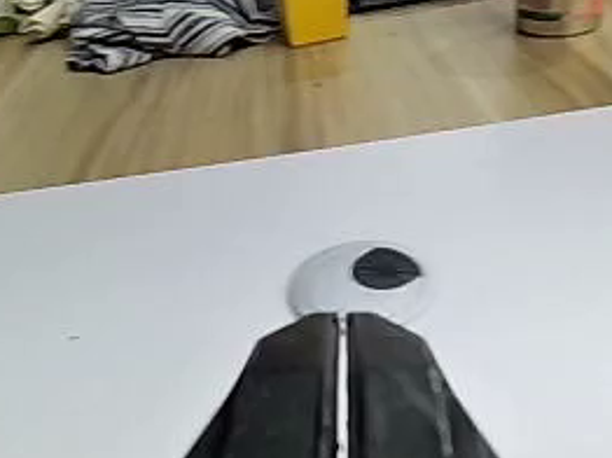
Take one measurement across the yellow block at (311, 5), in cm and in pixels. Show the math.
True size ≈ 5.1 cm
Edge pixels: (281, 11), (345, 0)
Apparent size = √((345 - 281)² + (11 - 0)²) = 65 px
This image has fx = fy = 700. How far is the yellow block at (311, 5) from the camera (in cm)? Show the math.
Distance = focal length × true size / apparent size = 700 × 5.1 / 65 = 54.9 cm
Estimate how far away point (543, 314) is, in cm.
25.9
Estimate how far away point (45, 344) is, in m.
0.27
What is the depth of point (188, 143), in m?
0.43
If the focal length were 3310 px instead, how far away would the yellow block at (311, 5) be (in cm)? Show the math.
Distance = focal length × true size / apparent size = 3310 × 5.1 / 65 = 259.7 cm
